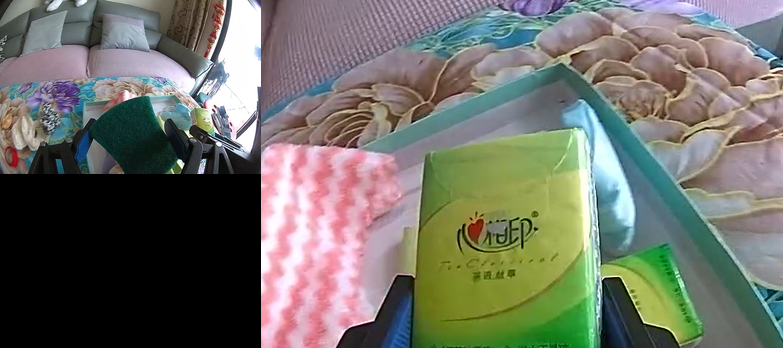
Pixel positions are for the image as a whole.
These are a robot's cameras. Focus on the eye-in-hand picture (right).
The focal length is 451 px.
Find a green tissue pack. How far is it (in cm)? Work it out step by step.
Location: (510, 260)
Edges: (415, 258), (598, 253)
Apparent size = √((598 - 415)² + (258 - 253)²) = 183 px
True size ≈ 4.6 cm
Distance from the camera = focal length · true size / apparent size = 451 · 4.6 / 183 = 11.3 cm
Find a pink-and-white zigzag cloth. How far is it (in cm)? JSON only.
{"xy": [306, 245], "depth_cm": 22.1}
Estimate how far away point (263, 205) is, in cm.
21.2
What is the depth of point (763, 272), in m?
0.182
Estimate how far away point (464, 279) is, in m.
0.106
